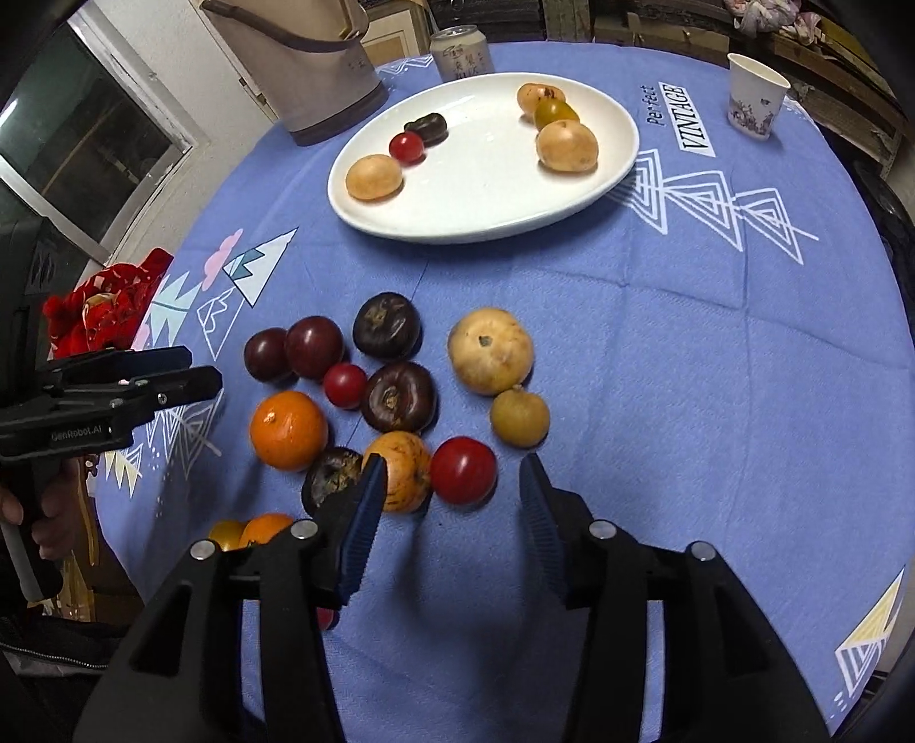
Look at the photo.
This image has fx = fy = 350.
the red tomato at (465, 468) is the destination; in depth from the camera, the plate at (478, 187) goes closer
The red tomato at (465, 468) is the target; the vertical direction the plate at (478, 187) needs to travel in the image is down.
